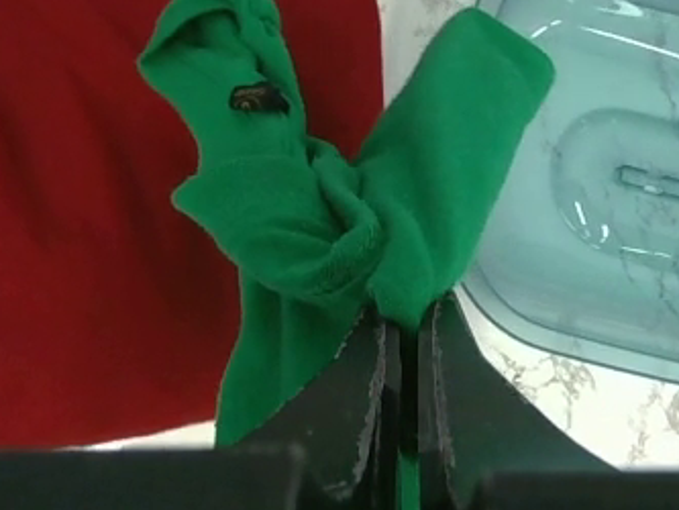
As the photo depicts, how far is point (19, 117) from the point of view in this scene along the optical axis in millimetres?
326

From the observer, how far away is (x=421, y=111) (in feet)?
0.465

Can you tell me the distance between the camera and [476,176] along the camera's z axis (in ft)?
0.452

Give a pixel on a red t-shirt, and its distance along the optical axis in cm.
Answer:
(25, 202), 32.4 cm

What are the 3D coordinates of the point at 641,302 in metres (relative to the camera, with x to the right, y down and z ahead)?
(0.194, 0.031, 0.501)

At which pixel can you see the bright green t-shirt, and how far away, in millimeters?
(351, 202), 138 millimeters

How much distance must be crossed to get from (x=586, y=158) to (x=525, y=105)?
1.263ft

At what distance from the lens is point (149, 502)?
34mm

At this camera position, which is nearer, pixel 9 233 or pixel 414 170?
pixel 414 170

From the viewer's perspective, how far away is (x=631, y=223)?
1.659ft

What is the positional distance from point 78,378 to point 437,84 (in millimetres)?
237

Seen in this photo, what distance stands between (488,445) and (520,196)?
0.435m

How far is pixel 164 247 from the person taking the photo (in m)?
0.340

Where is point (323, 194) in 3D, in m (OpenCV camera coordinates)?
(-0.003, -0.011, 0.143)

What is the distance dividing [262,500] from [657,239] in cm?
51.9

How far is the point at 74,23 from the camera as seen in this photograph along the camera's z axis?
334 mm

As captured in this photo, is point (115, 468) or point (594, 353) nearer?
point (115, 468)

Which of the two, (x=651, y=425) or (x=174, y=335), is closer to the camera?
(x=174, y=335)

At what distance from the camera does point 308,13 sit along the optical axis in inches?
14.28
